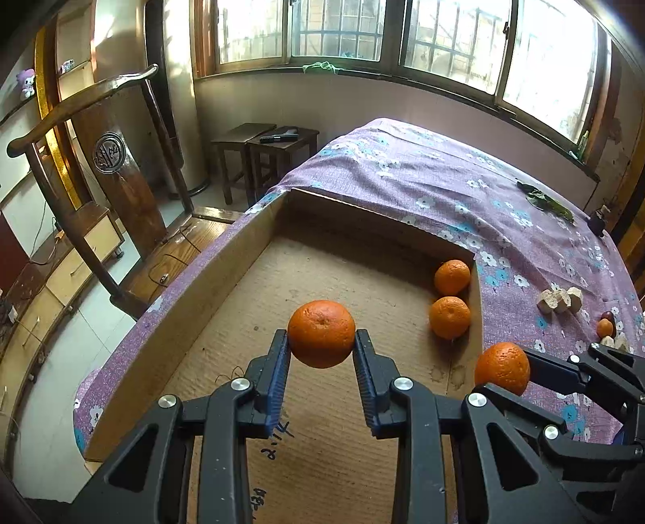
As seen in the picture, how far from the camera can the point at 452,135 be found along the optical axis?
1009 millimetres

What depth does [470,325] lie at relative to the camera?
174mm

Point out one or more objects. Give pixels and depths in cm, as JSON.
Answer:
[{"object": "shallow cardboard box", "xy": [226, 258], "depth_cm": 18.6}]

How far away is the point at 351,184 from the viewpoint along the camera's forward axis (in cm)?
33.8

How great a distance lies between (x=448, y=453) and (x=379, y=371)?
94mm

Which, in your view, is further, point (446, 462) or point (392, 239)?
point (392, 239)

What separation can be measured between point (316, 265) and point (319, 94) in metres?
1.350

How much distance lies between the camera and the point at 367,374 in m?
0.086

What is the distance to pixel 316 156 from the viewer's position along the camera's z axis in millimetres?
390

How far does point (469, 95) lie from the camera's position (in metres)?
0.893

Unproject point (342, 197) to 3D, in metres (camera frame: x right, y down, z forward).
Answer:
(0.026, -0.094, 0.303)

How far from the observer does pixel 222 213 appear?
70.3 cm

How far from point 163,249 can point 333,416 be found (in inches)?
25.28

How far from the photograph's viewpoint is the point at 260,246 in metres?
0.226

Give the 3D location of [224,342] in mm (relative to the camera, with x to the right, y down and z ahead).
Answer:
(-73, 52, 169)

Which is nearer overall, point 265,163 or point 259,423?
point 259,423

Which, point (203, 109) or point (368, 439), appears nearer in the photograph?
point (368, 439)

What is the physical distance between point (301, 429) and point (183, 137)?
1.826 meters
